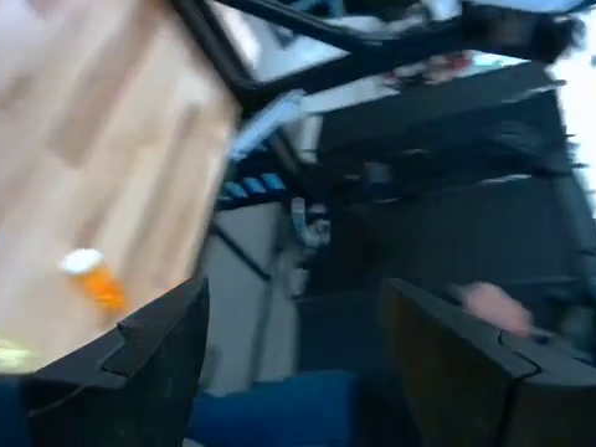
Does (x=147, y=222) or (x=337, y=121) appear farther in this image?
(x=337, y=121)

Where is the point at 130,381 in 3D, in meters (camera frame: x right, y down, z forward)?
(-0.024, 0.023, 0.056)

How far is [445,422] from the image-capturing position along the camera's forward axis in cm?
7.8

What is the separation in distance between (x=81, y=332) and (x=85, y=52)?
0.908 ft

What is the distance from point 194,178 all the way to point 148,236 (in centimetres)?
12.2

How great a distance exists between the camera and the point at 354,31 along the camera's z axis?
54.1 cm

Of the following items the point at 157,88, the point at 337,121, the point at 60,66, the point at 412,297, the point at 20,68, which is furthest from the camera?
the point at 337,121

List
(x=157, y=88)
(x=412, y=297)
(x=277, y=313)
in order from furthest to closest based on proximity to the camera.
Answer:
1. (x=277, y=313)
2. (x=157, y=88)
3. (x=412, y=297)

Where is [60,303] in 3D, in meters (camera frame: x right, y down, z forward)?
(-0.204, 0.069, 0.327)

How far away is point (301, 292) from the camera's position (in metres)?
2.523

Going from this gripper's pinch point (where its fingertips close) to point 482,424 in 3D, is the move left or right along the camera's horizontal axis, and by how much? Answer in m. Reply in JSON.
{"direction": "right", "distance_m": 0.029}

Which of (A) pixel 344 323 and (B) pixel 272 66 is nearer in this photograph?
(B) pixel 272 66

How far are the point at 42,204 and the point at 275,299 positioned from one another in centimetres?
193.3

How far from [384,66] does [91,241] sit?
0.433 m

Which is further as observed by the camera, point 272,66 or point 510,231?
point 510,231

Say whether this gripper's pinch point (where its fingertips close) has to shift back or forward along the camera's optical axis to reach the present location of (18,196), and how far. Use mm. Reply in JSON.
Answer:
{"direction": "forward", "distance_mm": 199}

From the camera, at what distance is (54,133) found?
0.347 meters

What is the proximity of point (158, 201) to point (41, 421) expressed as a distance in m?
0.445

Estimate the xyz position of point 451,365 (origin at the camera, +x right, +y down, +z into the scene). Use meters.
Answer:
(0.028, 0.026, 0.076)

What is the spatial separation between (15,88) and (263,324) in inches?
72.48

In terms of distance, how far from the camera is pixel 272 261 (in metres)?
2.251

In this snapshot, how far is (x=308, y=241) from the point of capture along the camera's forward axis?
8.814 feet

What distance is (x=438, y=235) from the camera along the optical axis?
93.88 inches

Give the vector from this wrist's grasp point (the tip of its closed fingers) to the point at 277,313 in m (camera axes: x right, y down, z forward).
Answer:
(-0.118, 0.476, 2.105)

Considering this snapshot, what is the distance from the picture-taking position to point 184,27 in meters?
0.559

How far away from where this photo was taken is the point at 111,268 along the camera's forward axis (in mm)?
381

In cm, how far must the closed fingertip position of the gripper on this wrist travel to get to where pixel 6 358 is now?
29.0
